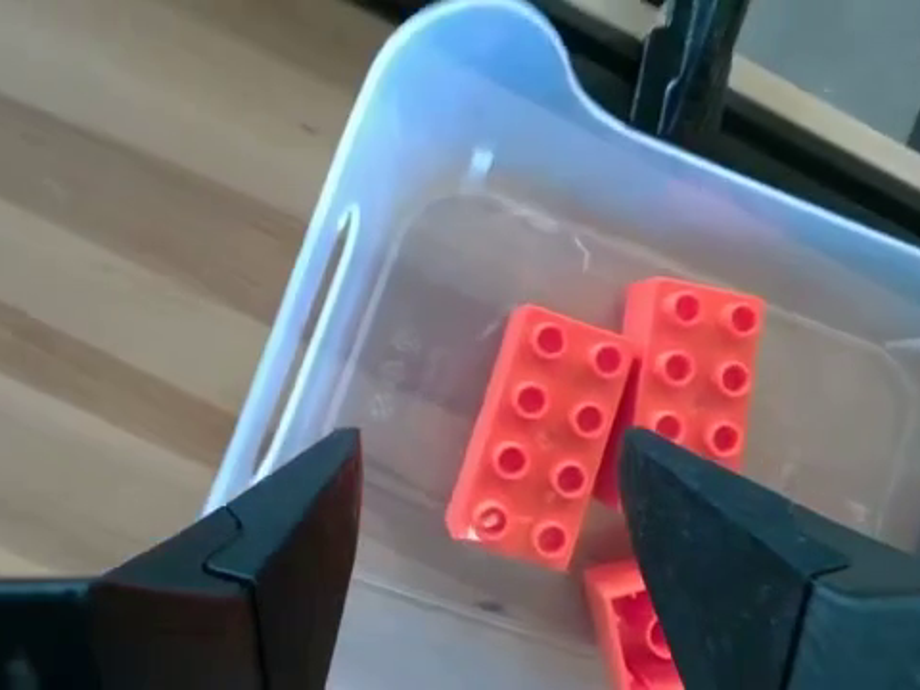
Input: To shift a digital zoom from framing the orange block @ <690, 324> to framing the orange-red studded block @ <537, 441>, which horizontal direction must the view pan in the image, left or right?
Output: Left.
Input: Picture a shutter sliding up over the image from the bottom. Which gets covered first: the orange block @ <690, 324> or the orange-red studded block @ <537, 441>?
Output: The orange-red studded block.
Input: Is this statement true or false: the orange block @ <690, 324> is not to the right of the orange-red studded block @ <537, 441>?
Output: False.
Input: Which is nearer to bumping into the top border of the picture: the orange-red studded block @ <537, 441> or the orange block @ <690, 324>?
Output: The orange block.
